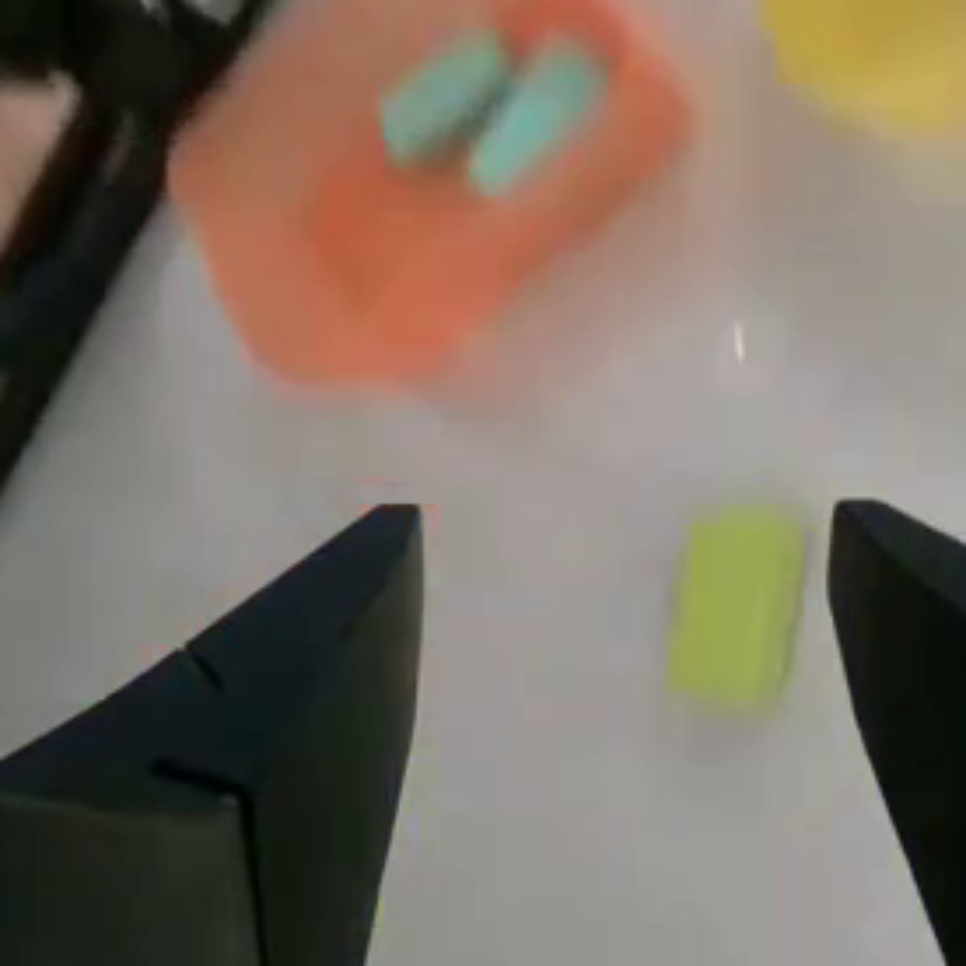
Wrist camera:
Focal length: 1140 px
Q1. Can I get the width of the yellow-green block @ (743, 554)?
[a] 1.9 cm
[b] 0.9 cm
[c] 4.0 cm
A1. c

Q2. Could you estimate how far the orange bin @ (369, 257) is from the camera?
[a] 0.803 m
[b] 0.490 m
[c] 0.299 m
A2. b

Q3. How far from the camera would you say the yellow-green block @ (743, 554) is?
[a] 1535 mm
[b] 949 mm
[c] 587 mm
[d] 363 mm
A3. d

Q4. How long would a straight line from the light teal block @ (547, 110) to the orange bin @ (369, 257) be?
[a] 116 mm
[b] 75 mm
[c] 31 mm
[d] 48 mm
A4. a

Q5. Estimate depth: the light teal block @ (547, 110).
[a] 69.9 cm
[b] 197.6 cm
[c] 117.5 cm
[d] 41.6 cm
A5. d

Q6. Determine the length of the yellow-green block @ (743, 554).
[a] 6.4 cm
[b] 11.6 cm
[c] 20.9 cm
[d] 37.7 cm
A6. a

